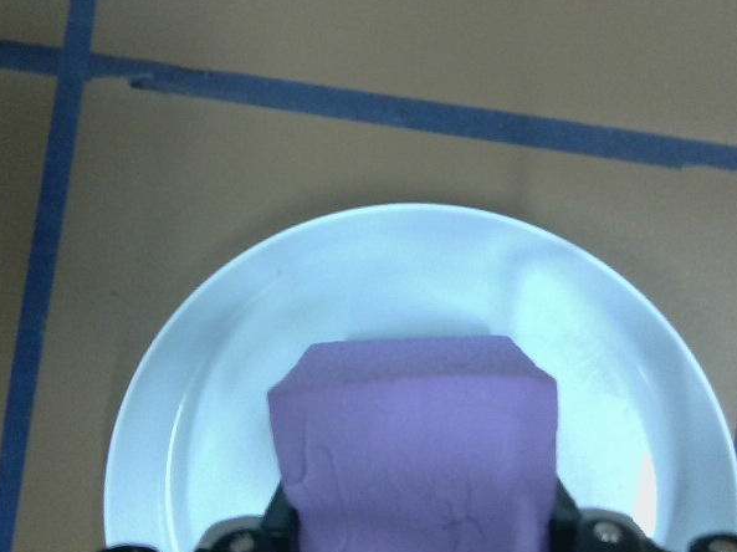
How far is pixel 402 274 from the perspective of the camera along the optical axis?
0.605ft

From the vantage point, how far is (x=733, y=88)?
0.18m

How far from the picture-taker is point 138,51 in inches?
7.68

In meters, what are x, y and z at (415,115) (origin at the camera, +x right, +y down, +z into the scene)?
(0.016, -0.053, 0.189)

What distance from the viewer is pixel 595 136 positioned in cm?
18.4

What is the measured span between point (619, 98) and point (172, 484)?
19.3 centimetres

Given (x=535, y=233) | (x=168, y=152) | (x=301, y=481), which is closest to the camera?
(x=301, y=481)

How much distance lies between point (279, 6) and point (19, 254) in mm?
124

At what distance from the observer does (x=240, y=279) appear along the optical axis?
18.4 cm

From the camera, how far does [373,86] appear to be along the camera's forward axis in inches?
7.48

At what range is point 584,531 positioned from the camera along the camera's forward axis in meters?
0.11

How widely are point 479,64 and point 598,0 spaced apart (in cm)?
4.3

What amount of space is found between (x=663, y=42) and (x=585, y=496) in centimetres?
14.8

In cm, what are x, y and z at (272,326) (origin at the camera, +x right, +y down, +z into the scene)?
(-3.2, 1.7, 19.1)

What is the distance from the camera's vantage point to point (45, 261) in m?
0.20

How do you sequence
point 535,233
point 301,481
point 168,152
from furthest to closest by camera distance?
1. point 168,152
2. point 535,233
3. point 301,481

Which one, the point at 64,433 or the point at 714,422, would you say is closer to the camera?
the point at 714,422

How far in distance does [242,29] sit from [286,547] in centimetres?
15.9

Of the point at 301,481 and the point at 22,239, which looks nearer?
the point at 301,481

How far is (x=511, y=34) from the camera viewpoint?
0.19 m

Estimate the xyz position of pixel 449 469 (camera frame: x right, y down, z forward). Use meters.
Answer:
(0.018, 0.042, 0.126)

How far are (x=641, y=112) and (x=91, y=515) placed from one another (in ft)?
0.75
